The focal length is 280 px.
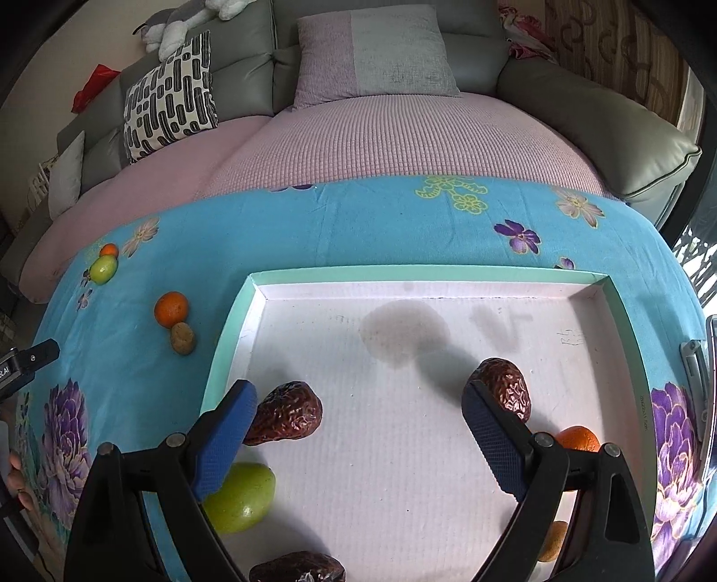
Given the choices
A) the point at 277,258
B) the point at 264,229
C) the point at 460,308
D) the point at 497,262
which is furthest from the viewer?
the point at 264,229

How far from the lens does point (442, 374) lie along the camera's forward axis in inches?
6.45

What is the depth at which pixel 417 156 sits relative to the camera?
0.330m

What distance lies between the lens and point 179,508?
41mm

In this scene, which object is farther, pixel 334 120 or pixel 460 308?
pixel 334 120

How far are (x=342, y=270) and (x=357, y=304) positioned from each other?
0.029 metres

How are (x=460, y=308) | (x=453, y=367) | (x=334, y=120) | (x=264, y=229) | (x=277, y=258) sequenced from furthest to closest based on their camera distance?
(x=334, y=120) > (x=264, y=229) > (x=277, y=258) > (x=460, y=308) > (x=453, y=367)

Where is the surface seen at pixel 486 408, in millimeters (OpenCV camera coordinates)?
(47, 37, 87)

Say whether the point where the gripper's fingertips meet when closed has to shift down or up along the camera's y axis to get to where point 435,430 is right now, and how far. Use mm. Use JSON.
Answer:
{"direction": "down", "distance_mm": 35}

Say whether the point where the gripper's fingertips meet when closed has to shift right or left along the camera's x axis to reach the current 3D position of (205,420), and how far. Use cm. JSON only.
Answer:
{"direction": "left", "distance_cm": 5.3}

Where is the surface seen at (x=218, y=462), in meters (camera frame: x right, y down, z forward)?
(-0.045, 0.050, 0.070)

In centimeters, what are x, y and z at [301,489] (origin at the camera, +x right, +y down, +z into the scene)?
(-3.2, 10.6, 13.4)

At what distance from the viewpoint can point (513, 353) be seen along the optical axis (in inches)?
6.45

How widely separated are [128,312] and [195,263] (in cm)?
10.5

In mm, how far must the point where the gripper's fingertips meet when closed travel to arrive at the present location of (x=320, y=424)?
49

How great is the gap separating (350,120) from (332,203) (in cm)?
27.1

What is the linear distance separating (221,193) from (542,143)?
21.66 inches

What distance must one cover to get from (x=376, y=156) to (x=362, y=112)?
19.1 cm

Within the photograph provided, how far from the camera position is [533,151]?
318 millimetres

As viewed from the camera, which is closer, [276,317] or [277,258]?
[276,317]

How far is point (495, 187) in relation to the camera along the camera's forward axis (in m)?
0.266

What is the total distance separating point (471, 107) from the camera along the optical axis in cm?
42.5

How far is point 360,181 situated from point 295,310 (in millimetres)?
183

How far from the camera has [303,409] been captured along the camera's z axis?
0.444 ft

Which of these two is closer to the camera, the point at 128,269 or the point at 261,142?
the point at 128,269

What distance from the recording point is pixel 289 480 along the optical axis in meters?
0.137

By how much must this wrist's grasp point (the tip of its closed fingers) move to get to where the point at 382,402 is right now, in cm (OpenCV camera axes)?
(1.5, 2.1, 3.0)
